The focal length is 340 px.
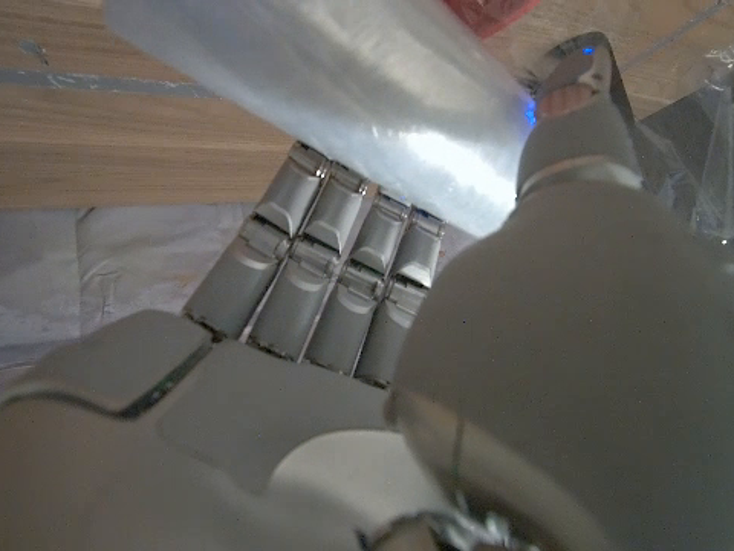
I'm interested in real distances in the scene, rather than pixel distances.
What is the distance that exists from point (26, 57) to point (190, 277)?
311mm

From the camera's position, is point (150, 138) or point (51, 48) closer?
point (51, 48)

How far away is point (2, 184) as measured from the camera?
369 millimetres

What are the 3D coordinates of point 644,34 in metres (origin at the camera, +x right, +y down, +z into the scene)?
(0.300, -0.242, 0.404)

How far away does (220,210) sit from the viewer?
0.553m

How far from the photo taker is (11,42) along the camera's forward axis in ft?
0.748

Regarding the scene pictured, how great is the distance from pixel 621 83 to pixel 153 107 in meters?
0.477

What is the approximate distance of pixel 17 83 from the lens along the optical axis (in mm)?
258

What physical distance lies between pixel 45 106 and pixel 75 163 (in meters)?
0.095

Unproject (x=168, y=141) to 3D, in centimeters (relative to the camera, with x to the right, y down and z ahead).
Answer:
(-22.4, -13.9, 37.1)

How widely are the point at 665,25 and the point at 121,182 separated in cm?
65.4

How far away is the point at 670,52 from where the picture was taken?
0.454 metres

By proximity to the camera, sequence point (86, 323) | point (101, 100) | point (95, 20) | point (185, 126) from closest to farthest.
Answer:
point (95, 20)
point (101, 100)
point (185, 126)
point (86, 323)

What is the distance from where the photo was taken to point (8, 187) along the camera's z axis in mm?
378

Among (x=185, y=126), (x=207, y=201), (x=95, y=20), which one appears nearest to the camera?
(x=95, y=20)

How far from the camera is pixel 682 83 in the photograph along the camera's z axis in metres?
0.538

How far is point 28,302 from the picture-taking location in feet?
1.359

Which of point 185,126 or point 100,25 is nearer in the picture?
point 100,25

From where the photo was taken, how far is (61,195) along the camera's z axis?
1.379 ft

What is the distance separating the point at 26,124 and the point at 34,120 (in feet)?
0.036

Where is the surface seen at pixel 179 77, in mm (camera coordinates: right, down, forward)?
(-167, -162, 295)

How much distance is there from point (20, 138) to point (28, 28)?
0.473ft

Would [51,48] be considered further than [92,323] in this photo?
No
